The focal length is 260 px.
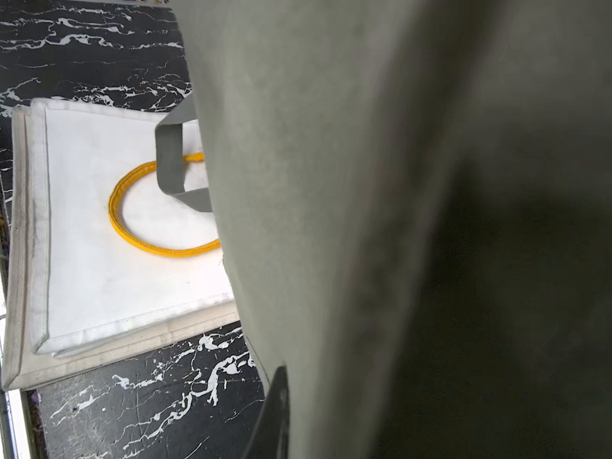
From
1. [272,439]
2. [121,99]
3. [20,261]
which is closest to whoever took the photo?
[272,439]

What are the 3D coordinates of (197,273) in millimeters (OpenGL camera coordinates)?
(-151, -57, -353)

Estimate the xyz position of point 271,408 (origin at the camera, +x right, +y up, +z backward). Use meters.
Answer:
(-0.010, -0.049, -0.074)

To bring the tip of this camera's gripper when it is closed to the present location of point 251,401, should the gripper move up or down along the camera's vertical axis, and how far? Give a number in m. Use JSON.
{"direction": "down", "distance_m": 0.169}

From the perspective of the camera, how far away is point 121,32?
518 mm

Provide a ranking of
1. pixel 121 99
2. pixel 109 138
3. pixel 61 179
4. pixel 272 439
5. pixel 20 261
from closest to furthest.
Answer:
pixel 272 439
pixel 20 261
pixel 61 179
pixel 109 138
pixel 121 99

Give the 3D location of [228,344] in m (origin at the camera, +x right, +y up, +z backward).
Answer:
(-0.111, -0.153, -0.363)

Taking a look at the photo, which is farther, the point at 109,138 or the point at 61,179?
the point at 109,138

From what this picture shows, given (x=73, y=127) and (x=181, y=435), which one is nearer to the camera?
(x=181, y=435)

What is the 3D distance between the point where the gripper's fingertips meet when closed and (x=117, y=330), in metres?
0.295

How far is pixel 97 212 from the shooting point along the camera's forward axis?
339 mm

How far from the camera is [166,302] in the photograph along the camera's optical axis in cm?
32.2

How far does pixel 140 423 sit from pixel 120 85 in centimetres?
51.2

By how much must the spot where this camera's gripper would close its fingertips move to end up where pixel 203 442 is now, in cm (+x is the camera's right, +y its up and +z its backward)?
(-12.7, -19.6, -22.0)

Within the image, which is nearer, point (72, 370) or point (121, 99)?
point (72, 370)

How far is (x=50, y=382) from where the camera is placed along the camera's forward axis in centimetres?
27.9

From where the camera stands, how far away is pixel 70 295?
28.7 cm

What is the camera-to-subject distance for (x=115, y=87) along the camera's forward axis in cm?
46.2

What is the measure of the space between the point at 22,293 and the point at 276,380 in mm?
373

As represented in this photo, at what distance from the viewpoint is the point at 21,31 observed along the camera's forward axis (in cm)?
44.4

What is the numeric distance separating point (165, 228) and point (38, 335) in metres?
0.167

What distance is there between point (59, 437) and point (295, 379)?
1.227 feet

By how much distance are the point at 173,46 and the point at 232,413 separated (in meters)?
0.658

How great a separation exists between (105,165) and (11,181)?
0.404 ft

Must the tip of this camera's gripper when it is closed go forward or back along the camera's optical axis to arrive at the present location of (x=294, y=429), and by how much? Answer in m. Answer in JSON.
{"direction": "back", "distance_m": 0.022}

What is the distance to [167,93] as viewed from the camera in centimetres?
49.5

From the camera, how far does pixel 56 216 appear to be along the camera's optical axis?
318mm
